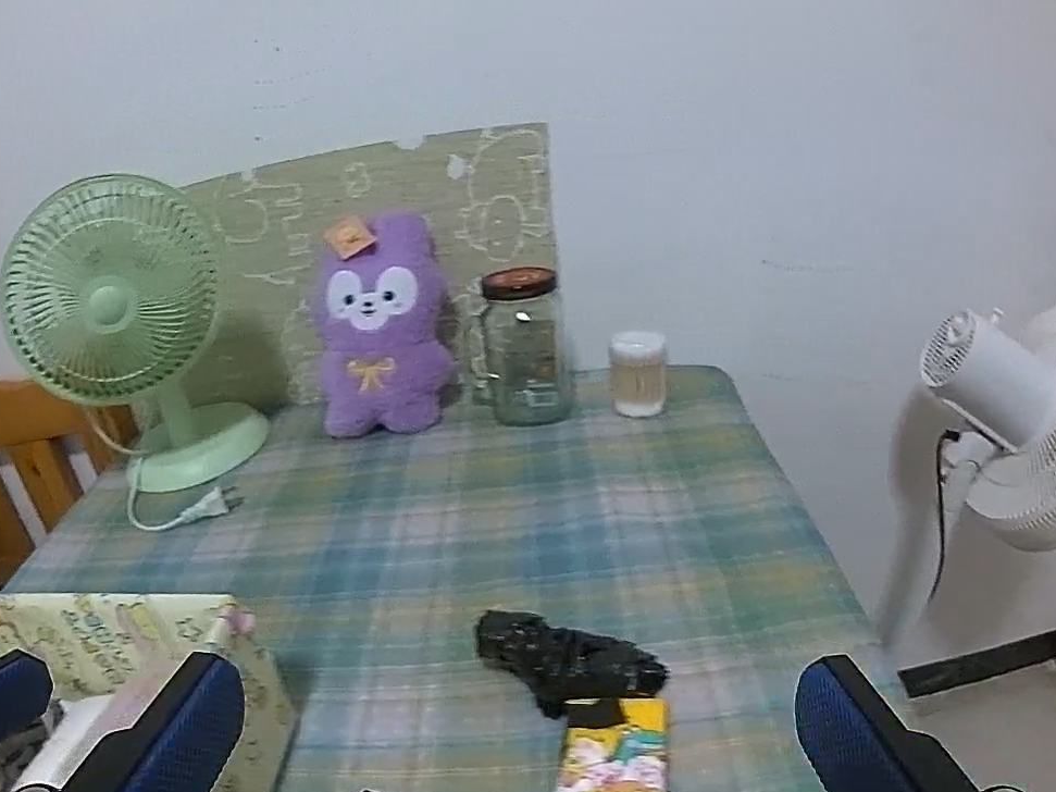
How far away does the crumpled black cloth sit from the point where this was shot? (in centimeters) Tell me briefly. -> 34.9 centimetres.
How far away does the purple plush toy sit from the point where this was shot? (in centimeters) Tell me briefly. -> 62.4 centimetres.
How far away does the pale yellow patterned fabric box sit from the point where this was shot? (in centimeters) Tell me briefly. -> 32.3 centimetres.
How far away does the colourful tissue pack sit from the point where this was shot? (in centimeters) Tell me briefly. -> 28.7 centimetres.
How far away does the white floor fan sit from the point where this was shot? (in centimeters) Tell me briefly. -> 55.1 centimetres.
